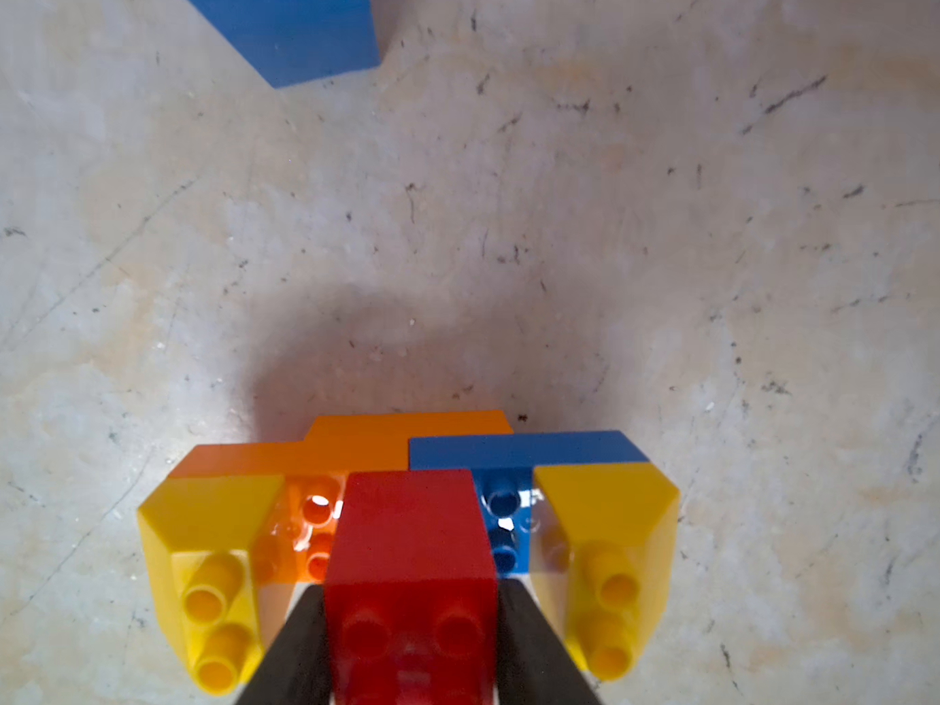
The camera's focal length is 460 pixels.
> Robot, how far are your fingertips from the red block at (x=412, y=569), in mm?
21
